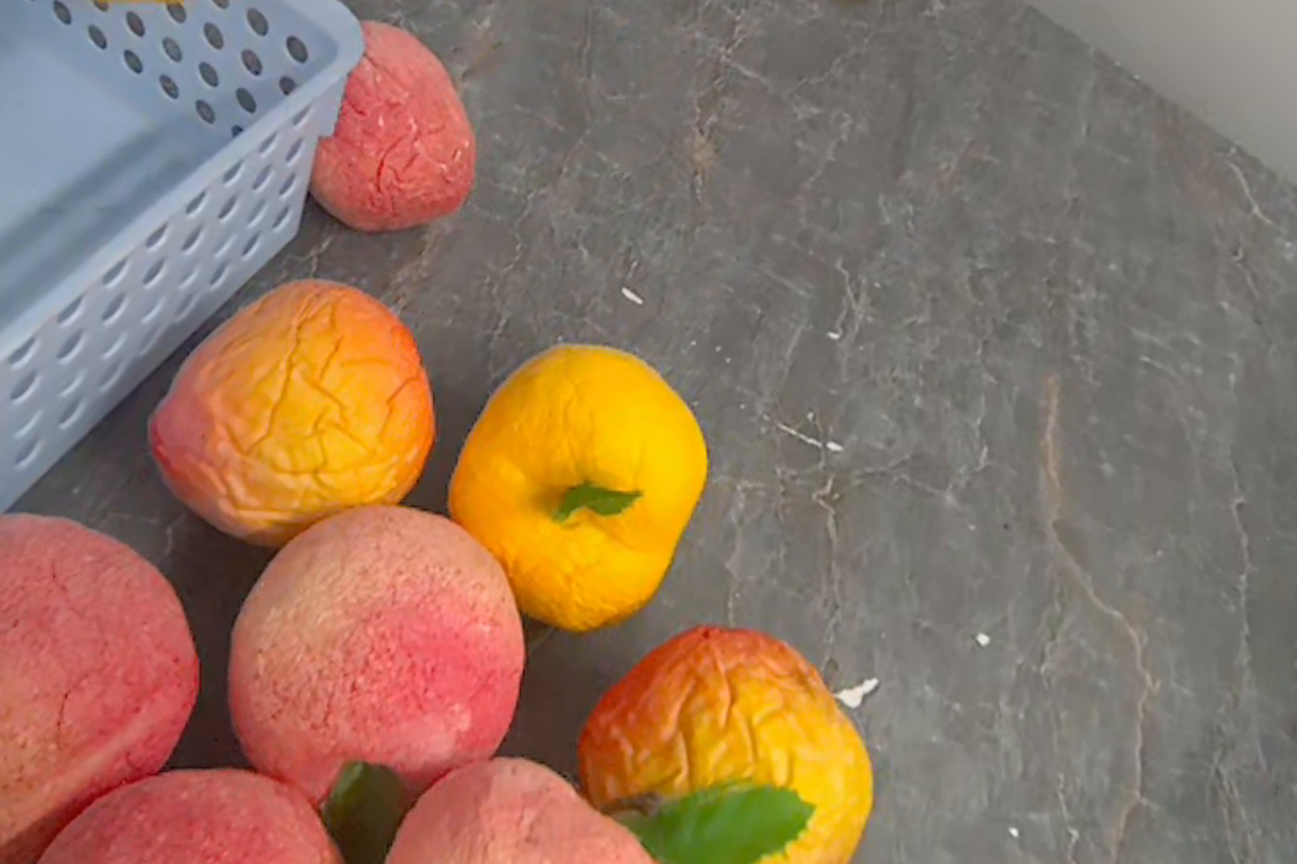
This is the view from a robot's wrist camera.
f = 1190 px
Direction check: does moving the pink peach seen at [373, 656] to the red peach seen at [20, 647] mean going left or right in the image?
left
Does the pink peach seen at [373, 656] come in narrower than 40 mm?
no
